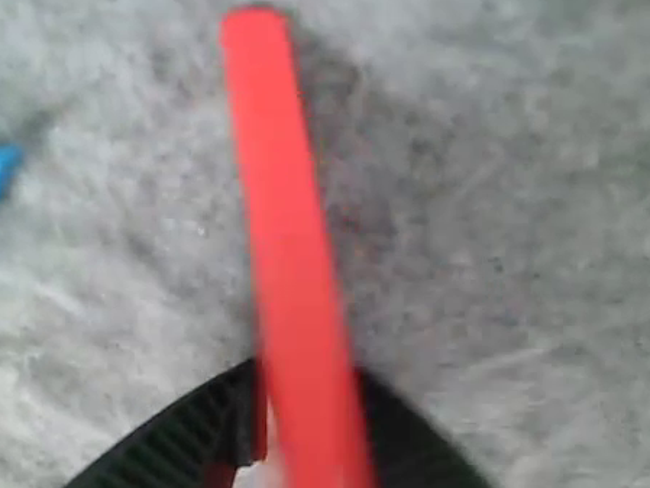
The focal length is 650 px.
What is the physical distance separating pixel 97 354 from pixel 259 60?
60 millimetres

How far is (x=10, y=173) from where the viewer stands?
0.314 ft

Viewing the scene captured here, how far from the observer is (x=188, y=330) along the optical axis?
0.111 metres

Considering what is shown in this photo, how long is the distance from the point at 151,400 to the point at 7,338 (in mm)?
27

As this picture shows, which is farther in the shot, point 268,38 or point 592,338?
point 592,338

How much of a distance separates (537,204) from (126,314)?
0.069 meters

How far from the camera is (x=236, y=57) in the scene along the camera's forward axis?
87mm

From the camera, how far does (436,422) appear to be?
118 millimetres

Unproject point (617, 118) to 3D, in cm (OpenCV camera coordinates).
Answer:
(4.0, -1.7, 9.2)

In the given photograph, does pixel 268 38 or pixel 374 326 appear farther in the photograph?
pixel 374 326

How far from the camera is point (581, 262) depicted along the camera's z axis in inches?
4.03

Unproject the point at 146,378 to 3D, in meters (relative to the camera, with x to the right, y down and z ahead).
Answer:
(-0.032, 0.024, 0.116)

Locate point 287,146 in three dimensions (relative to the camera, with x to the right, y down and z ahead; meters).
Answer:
(-0.005, -0.013, 0.090)

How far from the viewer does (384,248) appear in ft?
0.336

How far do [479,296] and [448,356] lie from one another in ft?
0.042

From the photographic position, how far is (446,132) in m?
0.094

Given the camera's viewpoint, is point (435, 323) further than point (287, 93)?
Yes

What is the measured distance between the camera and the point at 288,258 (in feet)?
0.313

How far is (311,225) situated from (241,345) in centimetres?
2.9

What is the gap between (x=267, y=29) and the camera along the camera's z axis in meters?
0.086

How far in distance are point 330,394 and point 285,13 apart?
2.12 inches
